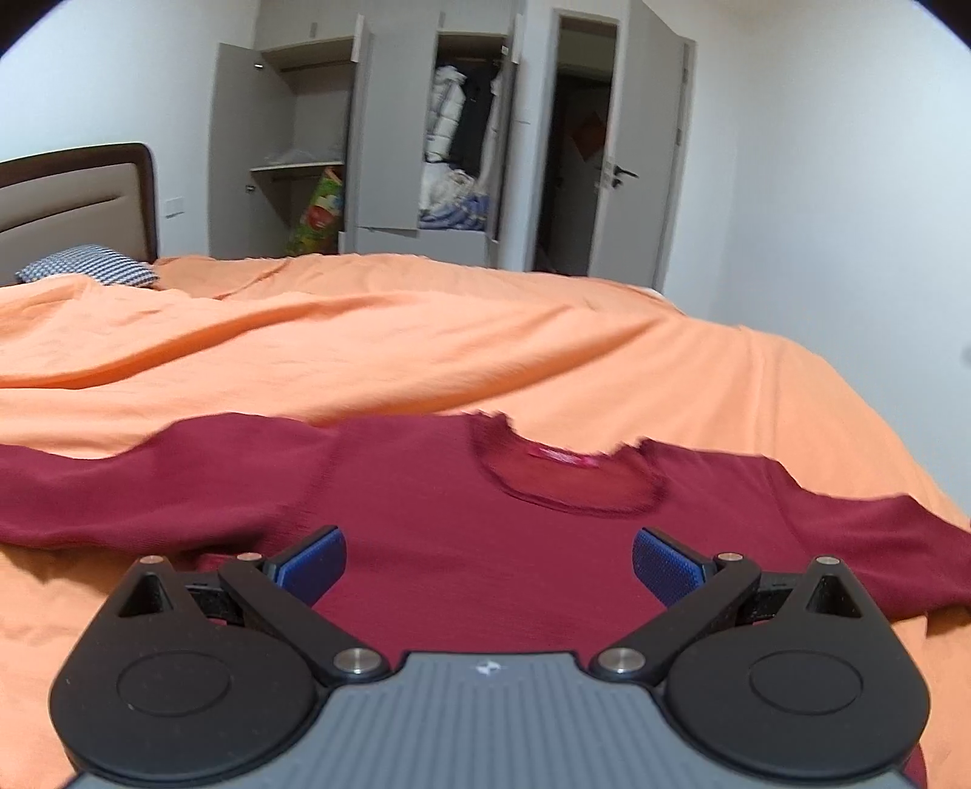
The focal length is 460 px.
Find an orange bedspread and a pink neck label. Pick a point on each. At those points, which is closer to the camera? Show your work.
Orange bedspread: at (592, 365), depth ≈ 53.3 cm
Pink neck label: at (584, 461), depth ≈ 36.7 cm
Compare the depths: 36.7 < 53.3
Closer: pink neck label
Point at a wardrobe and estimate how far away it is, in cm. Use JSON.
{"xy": [332, 91], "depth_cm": 265.2}
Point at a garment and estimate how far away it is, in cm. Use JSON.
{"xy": [487, 538], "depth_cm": 27.1}
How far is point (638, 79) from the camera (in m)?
1.729
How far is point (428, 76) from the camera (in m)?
2.133
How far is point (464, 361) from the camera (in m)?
0.469
